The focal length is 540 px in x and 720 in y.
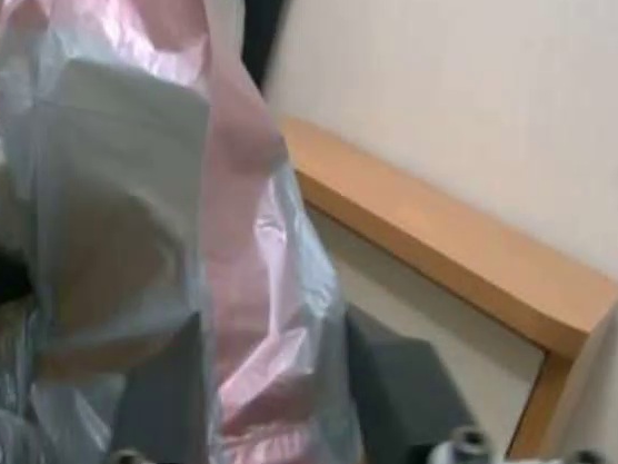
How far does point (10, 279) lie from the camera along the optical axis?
159mm

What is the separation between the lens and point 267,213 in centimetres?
13.7

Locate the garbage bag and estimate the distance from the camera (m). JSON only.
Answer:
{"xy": [146, 183], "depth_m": 0.138}

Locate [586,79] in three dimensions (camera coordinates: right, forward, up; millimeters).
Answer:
(275, 596, 113)

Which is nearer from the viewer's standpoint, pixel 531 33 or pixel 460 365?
pixel 460 365

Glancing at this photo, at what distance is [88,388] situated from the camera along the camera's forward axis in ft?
0.504

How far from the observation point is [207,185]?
0.444 feet

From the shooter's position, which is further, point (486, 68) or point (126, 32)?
point (486, 68)

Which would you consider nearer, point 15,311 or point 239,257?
point 239,257

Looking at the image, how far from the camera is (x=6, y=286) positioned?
0.158 m

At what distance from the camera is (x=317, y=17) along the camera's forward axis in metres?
0.751

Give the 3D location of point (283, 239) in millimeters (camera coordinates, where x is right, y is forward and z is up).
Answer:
(-7, 135, -2)

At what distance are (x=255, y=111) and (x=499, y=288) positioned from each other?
198mm

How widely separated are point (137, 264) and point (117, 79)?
0.037m

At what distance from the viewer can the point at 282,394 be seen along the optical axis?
0.120 metres

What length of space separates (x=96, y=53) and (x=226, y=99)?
34mm

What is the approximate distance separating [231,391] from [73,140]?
2.61 inches

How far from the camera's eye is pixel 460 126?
65.7 cm

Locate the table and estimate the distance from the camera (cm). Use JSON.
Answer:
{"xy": [469, 260], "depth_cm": 33.0}
